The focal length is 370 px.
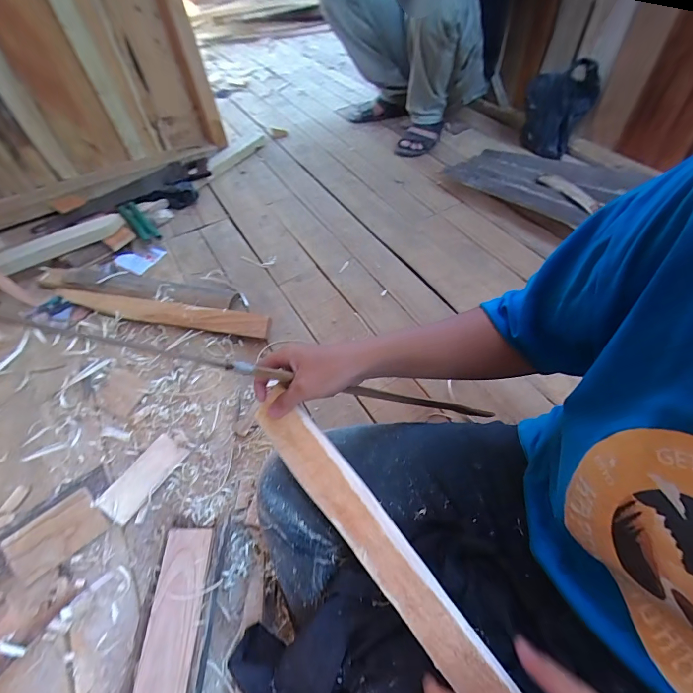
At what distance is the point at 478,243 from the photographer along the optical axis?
0.929 metres

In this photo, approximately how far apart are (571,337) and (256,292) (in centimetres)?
71.1

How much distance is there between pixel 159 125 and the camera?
4.095 ft

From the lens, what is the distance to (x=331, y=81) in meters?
1.767

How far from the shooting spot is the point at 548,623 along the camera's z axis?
338 millimetres

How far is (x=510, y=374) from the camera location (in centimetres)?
41.8

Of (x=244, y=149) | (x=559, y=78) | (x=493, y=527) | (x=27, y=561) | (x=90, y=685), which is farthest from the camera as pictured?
(x=244, y=149)

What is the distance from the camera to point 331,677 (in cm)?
34.4

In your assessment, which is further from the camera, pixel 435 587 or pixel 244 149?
pixel 244 149

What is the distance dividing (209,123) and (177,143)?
14.1 centimetres

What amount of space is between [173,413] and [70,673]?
37.0 cm

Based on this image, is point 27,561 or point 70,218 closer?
point 27,561

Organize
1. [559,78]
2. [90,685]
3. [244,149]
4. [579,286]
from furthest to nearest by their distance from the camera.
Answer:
[244,149], [559,78], [90,685], [579,286]

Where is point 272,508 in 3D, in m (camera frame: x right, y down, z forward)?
(-0.083, 0.184, 0.415)

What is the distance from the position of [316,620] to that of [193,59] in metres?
1.611

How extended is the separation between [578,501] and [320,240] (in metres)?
0.813

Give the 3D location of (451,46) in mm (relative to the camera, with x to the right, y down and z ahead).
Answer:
(267, -766, 934)

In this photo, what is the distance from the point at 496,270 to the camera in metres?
0.866

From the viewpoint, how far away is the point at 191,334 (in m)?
0.781

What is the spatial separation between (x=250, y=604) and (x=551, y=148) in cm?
137.6

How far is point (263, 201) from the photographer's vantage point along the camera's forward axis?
110.4 cm

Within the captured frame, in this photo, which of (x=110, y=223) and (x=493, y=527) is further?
(x=110, y=223)

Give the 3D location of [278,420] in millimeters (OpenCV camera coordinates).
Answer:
(-74, 81, 401)
